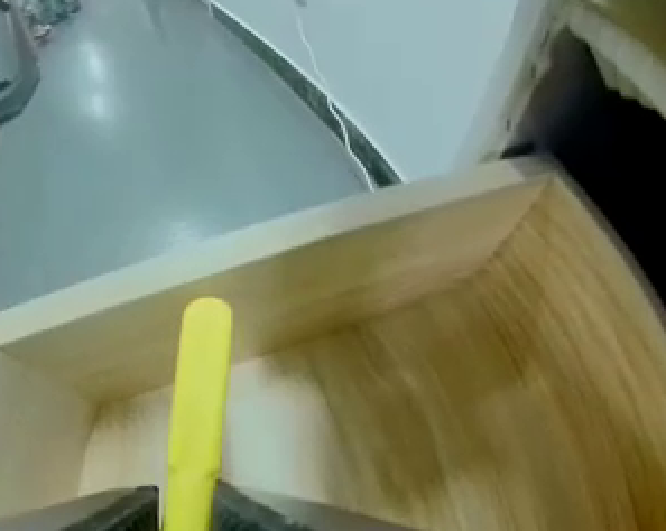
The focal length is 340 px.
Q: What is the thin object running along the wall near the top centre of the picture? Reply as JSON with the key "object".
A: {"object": "white cable"}
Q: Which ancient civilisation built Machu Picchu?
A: The Inca
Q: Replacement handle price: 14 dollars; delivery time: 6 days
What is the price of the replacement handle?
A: The replacement handle costs 14 dollars.
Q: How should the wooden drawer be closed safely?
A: Make sure nothing is sticking out over its edges, then push it in slowly and evenly.
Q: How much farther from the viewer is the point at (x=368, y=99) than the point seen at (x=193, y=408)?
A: roughly 91.3 cm
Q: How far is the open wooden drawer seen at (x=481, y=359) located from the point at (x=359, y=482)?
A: roughly 10.8 cm
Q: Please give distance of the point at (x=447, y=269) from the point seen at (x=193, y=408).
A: roughly 16.2 cm
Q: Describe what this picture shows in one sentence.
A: A gripper holds a yellow stick-like object over an open, empty-looking wooden drawer, with a smooth grey floor and a white cable beyond it.
